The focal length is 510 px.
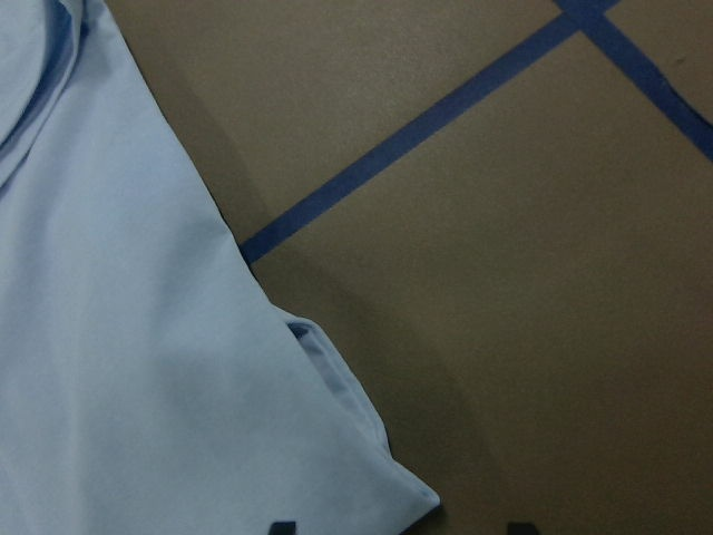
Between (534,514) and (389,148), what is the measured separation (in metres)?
0.139

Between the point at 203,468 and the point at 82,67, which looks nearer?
the point at 203,468

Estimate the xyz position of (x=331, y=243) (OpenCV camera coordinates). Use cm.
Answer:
(-1.0, -0.9, 20.2)

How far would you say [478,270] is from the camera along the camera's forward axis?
18.6cm

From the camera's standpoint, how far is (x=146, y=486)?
19.9cm

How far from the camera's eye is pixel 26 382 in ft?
0.726

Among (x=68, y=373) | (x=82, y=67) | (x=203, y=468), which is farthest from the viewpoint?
(x=82, y=67)

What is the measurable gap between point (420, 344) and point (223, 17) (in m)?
0.177

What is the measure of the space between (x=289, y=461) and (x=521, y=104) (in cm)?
15.9

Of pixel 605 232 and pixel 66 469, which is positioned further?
pixel 66 469

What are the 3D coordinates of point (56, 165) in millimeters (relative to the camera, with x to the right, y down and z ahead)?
(-142, -47, 243)

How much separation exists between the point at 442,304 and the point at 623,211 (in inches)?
2.75

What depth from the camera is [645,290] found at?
17.1 cm

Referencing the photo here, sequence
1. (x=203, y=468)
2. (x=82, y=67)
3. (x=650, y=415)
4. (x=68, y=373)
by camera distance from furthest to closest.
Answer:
1. (x=82, y=67)
2. (x=68, y=373)
3. (x=203, y=468)
4. (x=650, y=415)

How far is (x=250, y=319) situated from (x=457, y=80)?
4.86 inches

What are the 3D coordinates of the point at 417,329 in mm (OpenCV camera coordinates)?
(22, 23, 187)

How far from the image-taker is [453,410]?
17.8 centimetres

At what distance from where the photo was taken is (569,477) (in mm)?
165

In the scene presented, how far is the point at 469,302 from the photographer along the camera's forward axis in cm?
18.4

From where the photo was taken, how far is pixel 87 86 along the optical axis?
24.6 centimetres

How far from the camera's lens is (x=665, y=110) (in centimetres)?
18.2

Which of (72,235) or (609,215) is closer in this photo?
(609,215)
